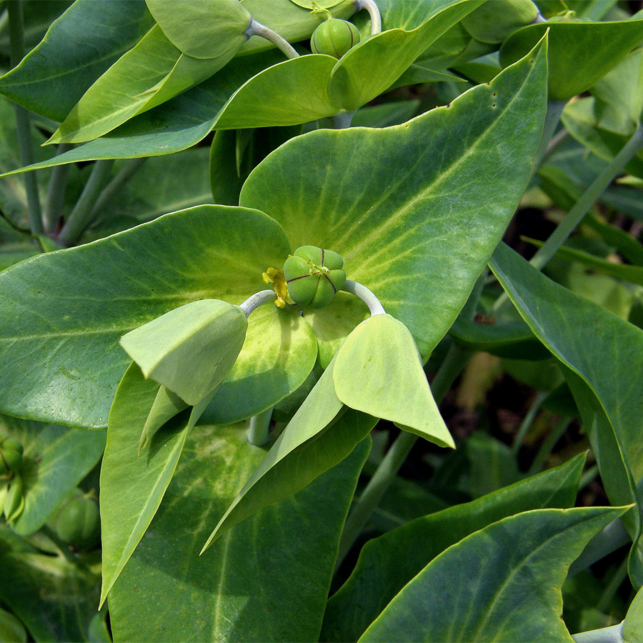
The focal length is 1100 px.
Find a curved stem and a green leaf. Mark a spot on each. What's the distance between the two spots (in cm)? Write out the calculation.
Curved stem: at (271, 38), depth ≈ 22.1 cm
Green leaf: at (85, 312), depth ≈ 20.4 cm
Offset in the image plane ≈ 6.5 cm
Depth offset = 22.1 - 20.4 = 1.7 cm
Straight-line distance = √(offset in the image plane² + depth offset²) = √(6.5² + 1.7²) = 6.7 cm
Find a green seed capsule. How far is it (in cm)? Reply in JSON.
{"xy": [314, 275], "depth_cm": 20.1}
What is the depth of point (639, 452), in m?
0.26
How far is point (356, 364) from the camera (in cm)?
18.7
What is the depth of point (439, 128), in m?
0.20
